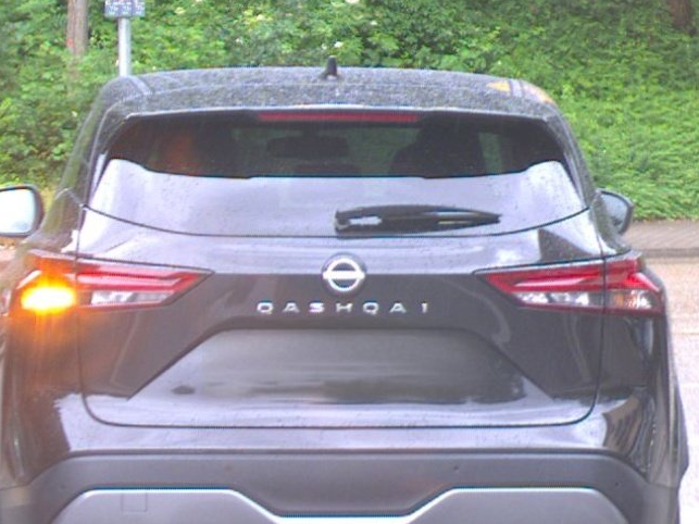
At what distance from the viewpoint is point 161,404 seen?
878cm

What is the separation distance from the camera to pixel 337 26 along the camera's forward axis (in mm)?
44211

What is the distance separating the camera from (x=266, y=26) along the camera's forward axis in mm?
42918

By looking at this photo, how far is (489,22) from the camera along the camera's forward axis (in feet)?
150

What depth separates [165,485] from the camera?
8791 mm
